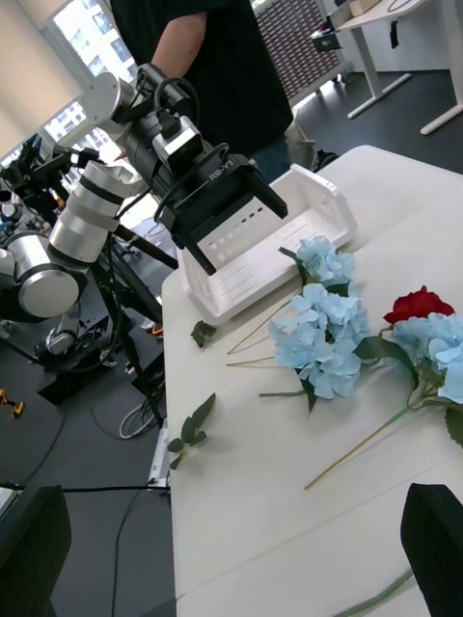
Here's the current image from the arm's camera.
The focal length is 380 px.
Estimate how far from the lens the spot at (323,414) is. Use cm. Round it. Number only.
54
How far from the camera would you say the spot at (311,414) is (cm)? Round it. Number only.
55
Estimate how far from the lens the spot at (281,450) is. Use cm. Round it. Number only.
53
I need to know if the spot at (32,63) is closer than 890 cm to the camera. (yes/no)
Yes
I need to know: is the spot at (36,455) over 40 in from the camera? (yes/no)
Yes
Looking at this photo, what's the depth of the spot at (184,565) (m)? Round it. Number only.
0.50
